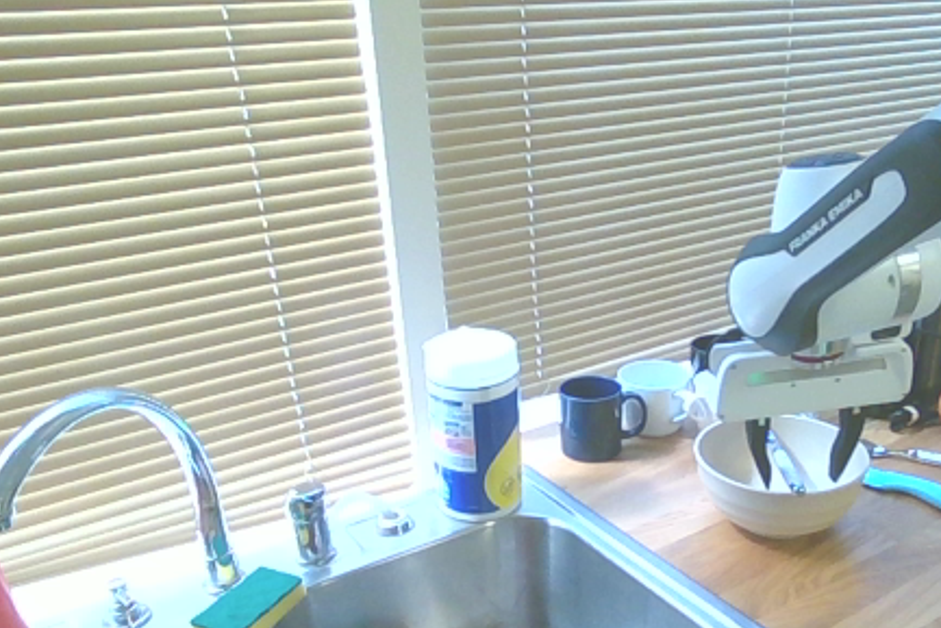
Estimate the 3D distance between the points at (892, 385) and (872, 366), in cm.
3.1
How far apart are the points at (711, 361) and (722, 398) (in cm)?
3.8
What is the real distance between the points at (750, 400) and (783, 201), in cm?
20.0
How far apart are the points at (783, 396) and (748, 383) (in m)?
0.04
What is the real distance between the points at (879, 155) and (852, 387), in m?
0.35
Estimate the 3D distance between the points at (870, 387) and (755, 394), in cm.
11.5
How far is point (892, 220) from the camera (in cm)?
54.3
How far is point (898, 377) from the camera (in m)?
0.85
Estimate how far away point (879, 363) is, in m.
0.84
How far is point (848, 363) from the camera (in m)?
0.84
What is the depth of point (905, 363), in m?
0.83
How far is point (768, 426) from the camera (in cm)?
87.6
